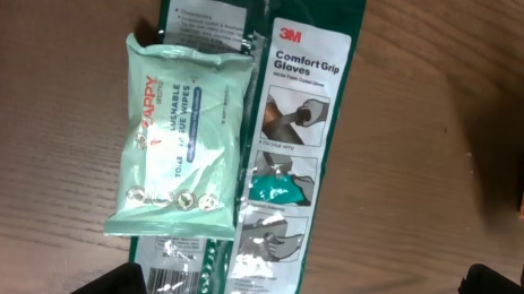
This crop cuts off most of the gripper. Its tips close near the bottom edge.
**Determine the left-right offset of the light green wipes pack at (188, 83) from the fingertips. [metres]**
About 0.069 metres left.

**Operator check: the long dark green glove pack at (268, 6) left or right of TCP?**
I'd say left.

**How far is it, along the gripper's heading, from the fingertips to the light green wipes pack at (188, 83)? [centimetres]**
Around 15.0 centimetres to go.

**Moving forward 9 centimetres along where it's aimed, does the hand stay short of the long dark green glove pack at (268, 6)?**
Yes.

